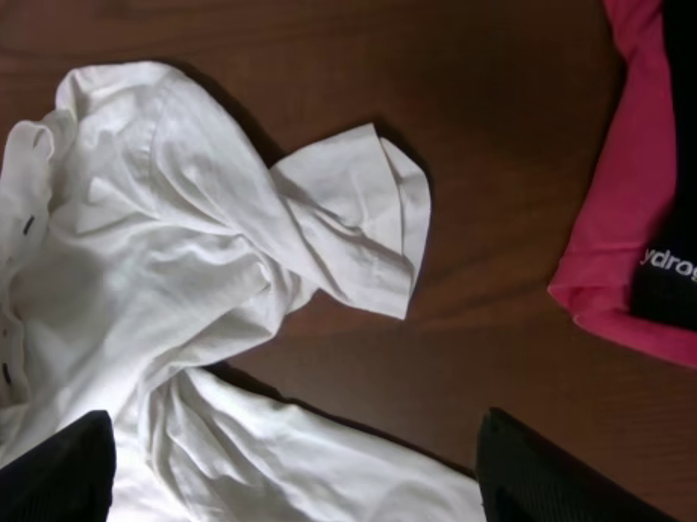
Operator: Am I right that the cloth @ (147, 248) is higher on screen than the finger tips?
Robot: yes
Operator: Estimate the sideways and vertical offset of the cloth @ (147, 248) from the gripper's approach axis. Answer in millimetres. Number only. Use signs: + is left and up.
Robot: 98, -52
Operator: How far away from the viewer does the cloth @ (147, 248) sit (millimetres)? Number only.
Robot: 328
